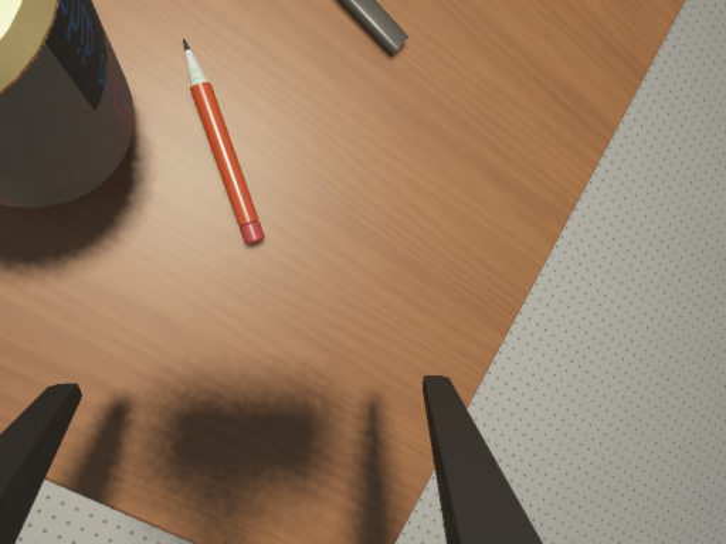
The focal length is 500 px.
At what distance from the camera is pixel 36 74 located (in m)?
0.10

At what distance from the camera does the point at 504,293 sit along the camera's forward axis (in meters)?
0.25

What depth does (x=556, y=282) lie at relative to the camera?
3.239 feet

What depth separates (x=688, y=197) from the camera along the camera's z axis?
108.7 centimetres

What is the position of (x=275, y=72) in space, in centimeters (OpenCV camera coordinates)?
(-3.8, -8.6, 21.6)

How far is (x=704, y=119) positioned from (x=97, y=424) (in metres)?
1.31

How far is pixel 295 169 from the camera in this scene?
218 mm

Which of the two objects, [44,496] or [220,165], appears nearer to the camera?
[220,165]

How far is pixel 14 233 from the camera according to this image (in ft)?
0.61

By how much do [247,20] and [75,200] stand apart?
0.337 ft

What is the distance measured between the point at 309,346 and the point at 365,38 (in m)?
0.14

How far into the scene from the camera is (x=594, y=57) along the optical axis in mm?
265

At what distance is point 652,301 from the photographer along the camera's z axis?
3.479 ft

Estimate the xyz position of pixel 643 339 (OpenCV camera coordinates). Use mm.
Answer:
(593, 143, 1053)

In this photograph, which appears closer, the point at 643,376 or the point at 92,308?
the point at 92,308

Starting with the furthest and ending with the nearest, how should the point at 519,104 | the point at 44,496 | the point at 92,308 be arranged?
1. the point at 44,496
2. the point at 519,104
3. the point at 92,308
